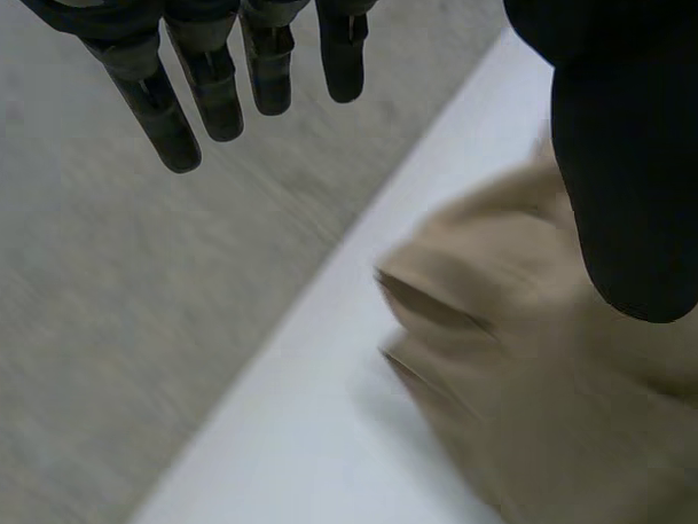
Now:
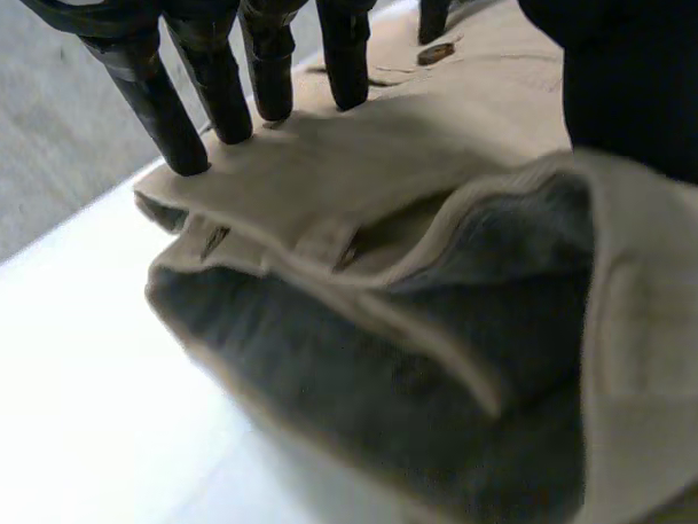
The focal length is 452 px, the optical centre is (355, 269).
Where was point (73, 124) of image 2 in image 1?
[323, 176]
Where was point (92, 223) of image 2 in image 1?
[372, 247]
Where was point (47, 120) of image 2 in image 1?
[305, 179]
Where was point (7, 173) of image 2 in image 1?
[288, 229]
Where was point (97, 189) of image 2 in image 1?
[349, 225]
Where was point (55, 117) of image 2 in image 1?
[310, 175]
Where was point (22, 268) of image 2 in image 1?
[332, 297]
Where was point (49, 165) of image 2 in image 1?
[313, 215]
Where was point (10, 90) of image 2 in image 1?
[279, 163]
